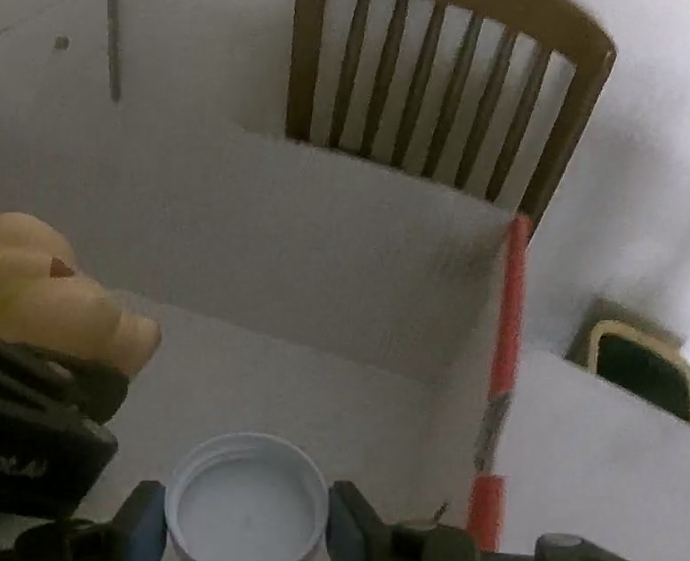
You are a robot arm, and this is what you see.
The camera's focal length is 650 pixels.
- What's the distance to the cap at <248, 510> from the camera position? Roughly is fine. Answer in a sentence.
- The range from the camera to the cap at <248, 510> is 13 cm.
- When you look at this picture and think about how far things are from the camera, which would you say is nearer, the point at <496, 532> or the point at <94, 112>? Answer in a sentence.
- Of the point at <496, 532> and the point at <94, 112>, the lower depth value goes to the point at <496, 532>.
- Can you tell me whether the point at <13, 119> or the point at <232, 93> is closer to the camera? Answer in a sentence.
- Between the point at <13, 119> and the point at <232, 93>, the one closer to the camera is the point at <13, 119>.
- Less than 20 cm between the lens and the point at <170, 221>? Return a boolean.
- False
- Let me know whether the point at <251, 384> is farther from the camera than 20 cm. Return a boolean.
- True
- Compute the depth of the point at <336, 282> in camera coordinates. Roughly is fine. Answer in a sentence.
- The camera sees the point at <336, 282> at a depth of 28 cm.
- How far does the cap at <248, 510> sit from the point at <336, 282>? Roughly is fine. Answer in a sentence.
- The Euclidean distance from the point at <336, 282> to the cap at <248, 510> measures 16 cm.
